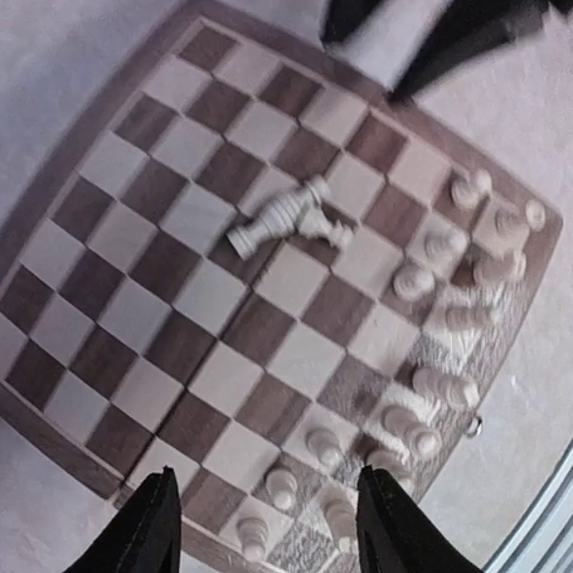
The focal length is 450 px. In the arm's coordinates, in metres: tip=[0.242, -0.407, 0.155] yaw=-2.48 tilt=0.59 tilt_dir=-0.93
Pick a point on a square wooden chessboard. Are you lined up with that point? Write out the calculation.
Square wooden chessboard: at (113, 328)
Going straight down, the gripper lands at: (262, 403)
Gap right in the image ≈ -0.078 m
Gap up in the image ≈ 0.040 m
Image right, in the arm's axes = (cos(yaw), sin(yaw)) = (cos(-2.48), sin(-2.48)) = (-0.789, -0.614)
Image up, in the arm's axes = (-sin(yaw), cos(yaw)) = (0.614, -0.789)
Move = gap right · image right + gap up · image up = -0.078 · (-0.789, -0.614) + 0.040 · (0.614, -0.789) = (0.086, 0.016) m
New position = tip + move = (0.242, -0.407) + (0.086, 0.016) = (0.328, -0.391) m
Length of the move = √(0.086² + 0.016²) = 0.087 m
Lined up (within 0.02 m)? 0.087 ≥ 0.02, so no
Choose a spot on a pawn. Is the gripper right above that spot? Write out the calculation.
Pawn: at (413, 282)
Going straight down, the gripper lands at: (262, 403)
Gap right in the image ≈ 0.082 m
Gap up in the image ≈ 0.061 m
Image right, in the arm's axes = (cos(yaw), sin(yaw)) = (cos(-2.48), sin(-2.48)) = (-0.789, -0.614)
Image up, in the arm's axes = (-sin(yaw), cos(yaw)) = (0.614, -0.789)
Move = gap right · image right + gap up · image up = 0.082 · (-0.789, -0.614) + 0.061 · (0.614, -0.789) = (-0.027, -0.098) m
New position = tip + move = (0.242, -0.407) + (-0.027, -0.098) = (0.215, -0.505) m
Length of the move = √((-0.027)² + (-0.098)²) = 0.102 m
Lined up (within 0.02 m)? 0.102 ≥ 0.02, so no
